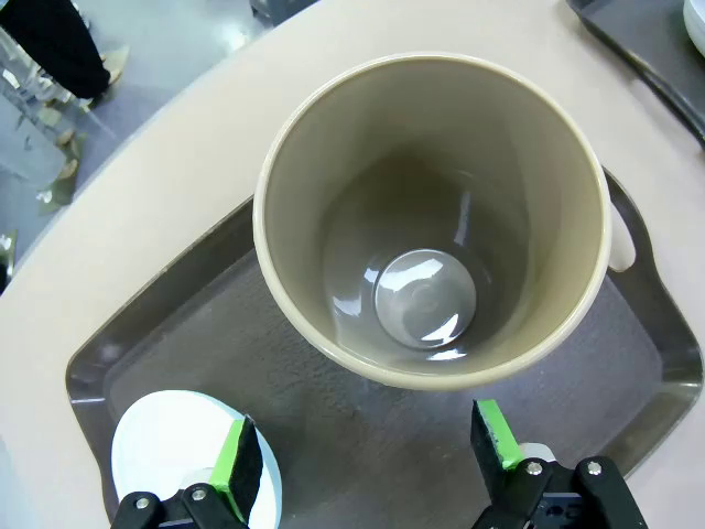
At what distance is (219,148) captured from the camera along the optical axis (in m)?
0.297

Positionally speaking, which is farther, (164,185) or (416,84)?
(164,185)

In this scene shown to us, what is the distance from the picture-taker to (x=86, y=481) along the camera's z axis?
258mm

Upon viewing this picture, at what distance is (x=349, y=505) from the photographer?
0.223m

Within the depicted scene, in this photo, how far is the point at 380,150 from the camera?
0.133m

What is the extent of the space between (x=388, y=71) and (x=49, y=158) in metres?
1.877

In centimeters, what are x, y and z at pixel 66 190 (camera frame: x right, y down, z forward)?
(-131.4, -37.7, 149.1)

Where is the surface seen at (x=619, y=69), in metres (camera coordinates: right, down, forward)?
(0.232, -0.174, 0.258)

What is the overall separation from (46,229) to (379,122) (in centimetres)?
195.5

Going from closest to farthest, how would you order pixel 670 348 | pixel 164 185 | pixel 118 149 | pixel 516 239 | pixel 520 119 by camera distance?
pixel 520 119 < pixel 516 239 < pixel 670 348 < pixel 164 185 < pixel 118 149

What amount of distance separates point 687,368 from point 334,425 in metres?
0.240

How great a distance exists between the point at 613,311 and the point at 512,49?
22.0 centimetres

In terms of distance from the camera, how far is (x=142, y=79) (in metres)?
1.621

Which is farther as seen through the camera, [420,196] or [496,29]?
[496,29]

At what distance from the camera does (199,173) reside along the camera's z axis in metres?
0.295

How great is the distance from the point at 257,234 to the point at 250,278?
17.9 cm

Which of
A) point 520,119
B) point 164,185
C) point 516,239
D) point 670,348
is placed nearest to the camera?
point 520,119

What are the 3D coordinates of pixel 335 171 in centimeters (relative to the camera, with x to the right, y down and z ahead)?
(-0.5, -3.2, 12.6)

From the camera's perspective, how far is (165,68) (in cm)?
160.6

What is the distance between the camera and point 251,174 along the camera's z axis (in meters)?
0.285

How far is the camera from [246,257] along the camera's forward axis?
27.0 centimetres

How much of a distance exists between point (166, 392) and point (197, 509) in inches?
5.40
